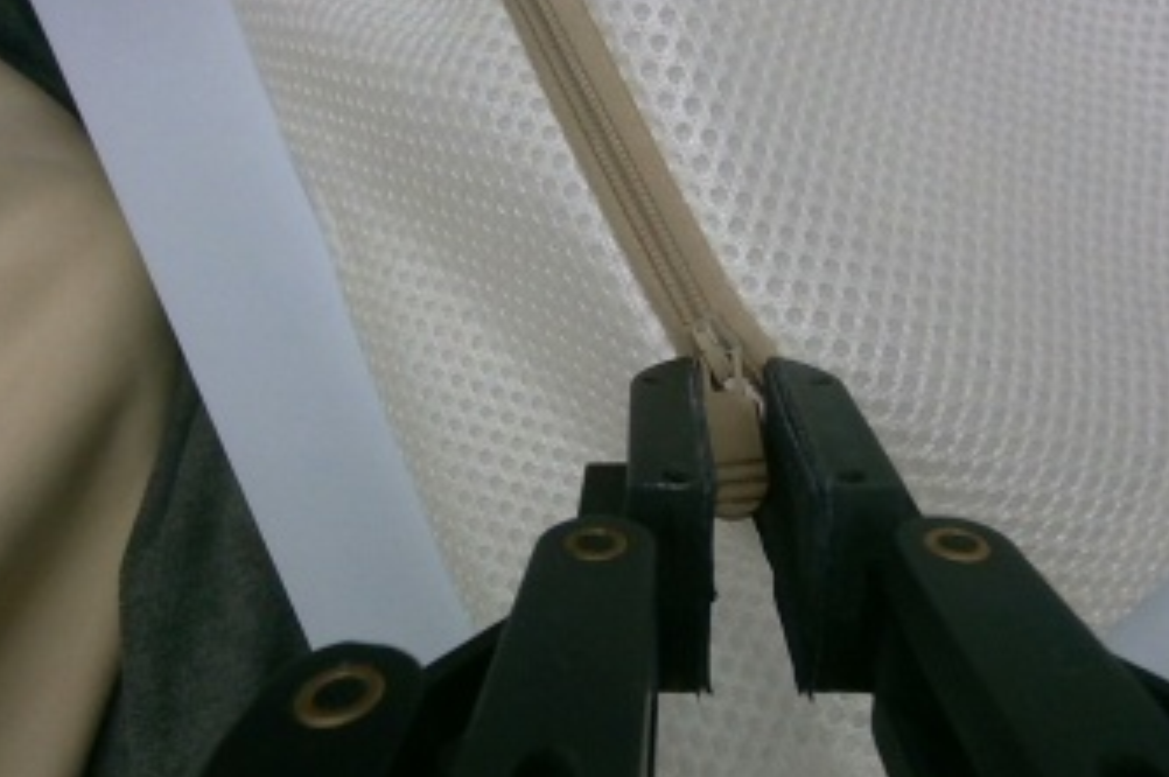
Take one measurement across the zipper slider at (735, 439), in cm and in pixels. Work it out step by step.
True size ≈ 2.4 cm
Opposite edges: (721, 331), (746, 515)
Size in the image = √((746 - 721)² + (515 - 331)²) = 186 px
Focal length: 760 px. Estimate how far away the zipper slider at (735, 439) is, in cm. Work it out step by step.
Distance = focal length × true size / size in the image = 760 × 2.4 / 186 = 9.8 cm
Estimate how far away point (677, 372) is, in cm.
9.3
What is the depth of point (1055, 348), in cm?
12.0
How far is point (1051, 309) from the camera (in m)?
0.123
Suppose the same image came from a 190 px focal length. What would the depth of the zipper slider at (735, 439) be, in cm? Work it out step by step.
Distance = focal length × true size / size in the image = 190 × 2.4 / 186 = 2.5 cm
